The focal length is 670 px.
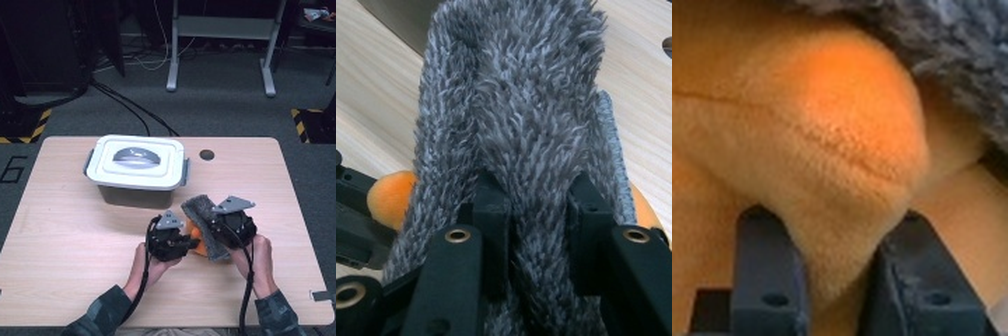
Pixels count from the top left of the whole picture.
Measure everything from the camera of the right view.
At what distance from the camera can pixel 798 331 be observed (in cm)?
7.4

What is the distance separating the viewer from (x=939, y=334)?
0.246 feet

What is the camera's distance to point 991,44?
0.092 m

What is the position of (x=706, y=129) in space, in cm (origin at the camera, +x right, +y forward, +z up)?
(-1.8, 8.9, 0.5)

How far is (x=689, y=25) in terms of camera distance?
0.293ft

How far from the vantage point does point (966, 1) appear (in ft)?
0.292

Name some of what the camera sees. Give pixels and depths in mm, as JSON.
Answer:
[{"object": "orange toy", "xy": [734, 163], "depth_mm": 90}]

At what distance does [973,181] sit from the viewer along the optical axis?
0.106m

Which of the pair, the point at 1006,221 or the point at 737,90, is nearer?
the point at 737,90

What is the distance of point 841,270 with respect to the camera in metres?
0.092

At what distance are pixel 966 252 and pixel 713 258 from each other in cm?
4.3

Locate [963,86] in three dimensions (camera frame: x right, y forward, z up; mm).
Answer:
(15, 84, 10)

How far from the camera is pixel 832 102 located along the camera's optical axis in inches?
3.14

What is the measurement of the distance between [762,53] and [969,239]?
1.89 inches

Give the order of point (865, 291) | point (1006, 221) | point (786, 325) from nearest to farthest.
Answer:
1. point (786, 325)
2. point (865, 291)
3. point (1006, 221)

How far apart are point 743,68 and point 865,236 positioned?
0.027m
